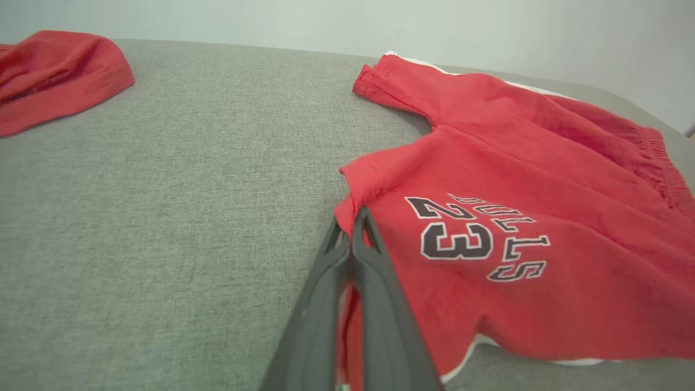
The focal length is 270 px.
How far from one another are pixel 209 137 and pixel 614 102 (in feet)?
2.200

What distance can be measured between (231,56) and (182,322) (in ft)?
0.944

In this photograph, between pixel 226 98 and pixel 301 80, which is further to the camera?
pixel 301 80

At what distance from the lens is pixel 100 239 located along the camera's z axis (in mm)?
127

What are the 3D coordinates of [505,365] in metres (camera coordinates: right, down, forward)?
(0.080, 0.081, 0.130)

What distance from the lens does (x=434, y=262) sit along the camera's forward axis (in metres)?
0.118

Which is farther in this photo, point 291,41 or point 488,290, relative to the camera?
point 291,41

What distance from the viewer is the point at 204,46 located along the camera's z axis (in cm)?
30.2

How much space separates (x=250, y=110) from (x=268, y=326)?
168 millimetres

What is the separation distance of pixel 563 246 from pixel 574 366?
0.068 meters

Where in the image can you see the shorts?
(516,180)

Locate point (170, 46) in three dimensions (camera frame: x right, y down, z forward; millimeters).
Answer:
(-207, -186, 290)

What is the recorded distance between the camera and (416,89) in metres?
0.268

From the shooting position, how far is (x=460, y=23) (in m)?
0.529

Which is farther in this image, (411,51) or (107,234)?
(411,51)

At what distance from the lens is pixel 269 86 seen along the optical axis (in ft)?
0.796

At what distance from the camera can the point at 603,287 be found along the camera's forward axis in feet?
0.434

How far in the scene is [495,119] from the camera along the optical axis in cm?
23.3
